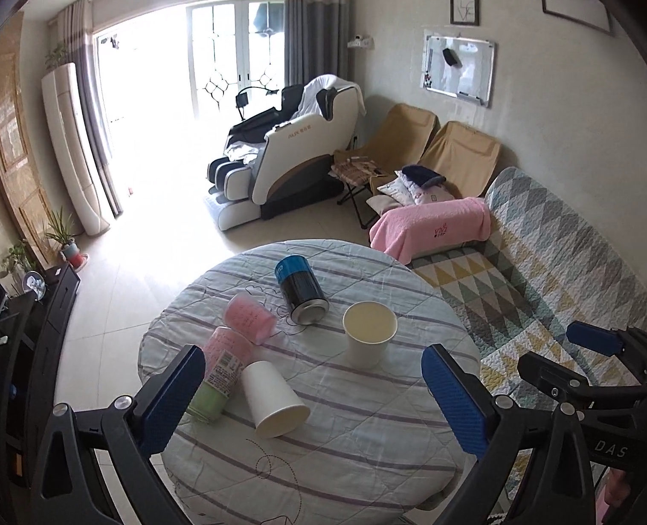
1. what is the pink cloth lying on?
the pink cloth is lying on the end of the sofa with the patterned quilted cover.
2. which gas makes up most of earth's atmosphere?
nitrogen
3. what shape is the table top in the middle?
round
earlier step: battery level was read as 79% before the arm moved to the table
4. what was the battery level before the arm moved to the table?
79%
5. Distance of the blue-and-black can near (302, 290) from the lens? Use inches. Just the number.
16.4
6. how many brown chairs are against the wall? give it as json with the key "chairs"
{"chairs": 2}
